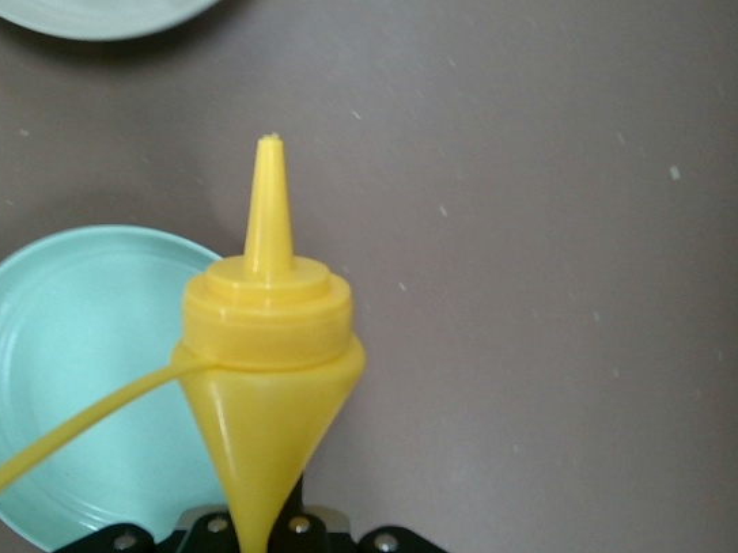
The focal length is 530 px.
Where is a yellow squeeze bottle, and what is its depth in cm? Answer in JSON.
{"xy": [268, 310], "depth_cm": 10.6}
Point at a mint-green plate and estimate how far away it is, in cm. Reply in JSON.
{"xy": [75, 317], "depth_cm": 29.0}
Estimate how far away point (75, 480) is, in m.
0.31
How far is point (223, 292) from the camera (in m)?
0.11
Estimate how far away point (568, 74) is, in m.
0.27
